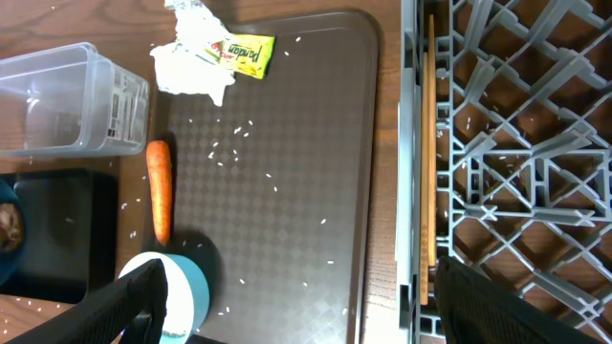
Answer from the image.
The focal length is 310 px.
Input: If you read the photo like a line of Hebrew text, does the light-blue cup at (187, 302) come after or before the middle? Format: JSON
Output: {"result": "after"}
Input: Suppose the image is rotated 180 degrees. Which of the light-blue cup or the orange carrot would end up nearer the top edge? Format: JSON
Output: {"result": "the light-blue cup"}
